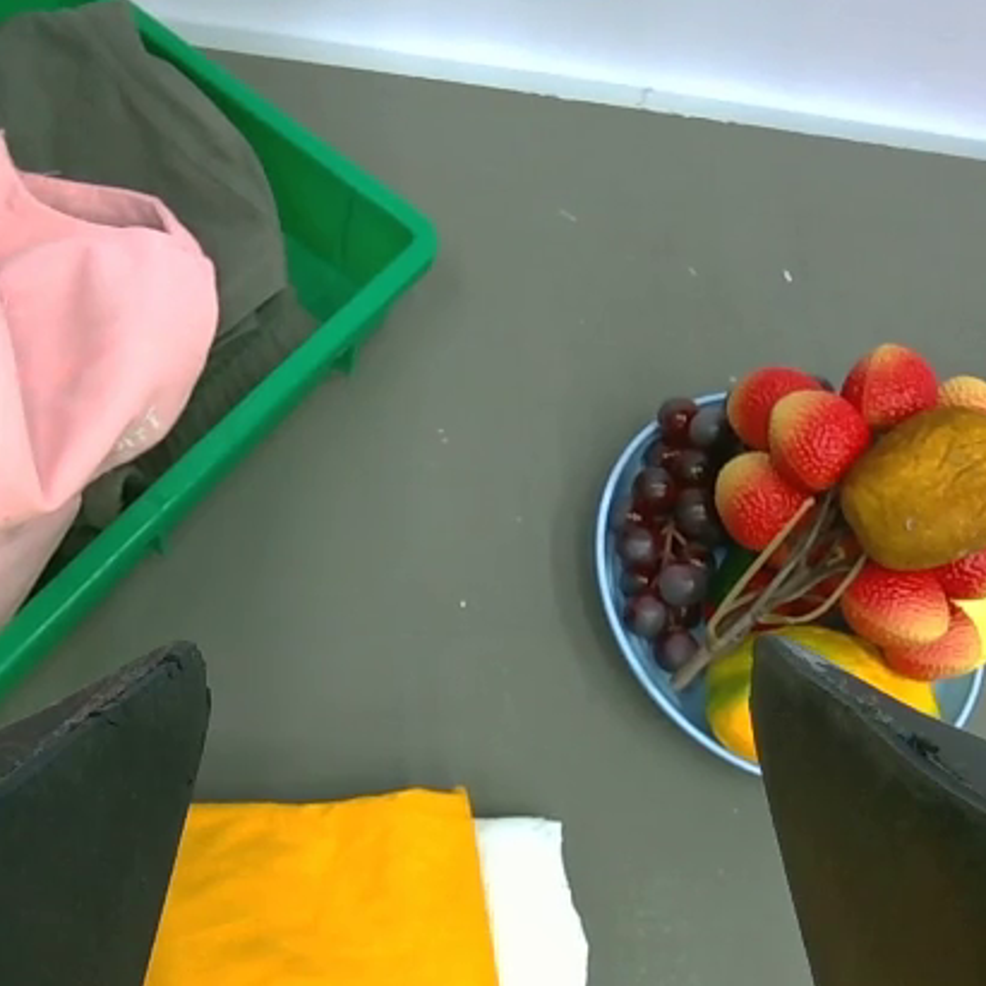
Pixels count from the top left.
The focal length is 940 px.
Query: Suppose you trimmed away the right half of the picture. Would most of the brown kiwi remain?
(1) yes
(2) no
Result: 2
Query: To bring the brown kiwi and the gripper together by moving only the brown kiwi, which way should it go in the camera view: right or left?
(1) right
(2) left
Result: 2
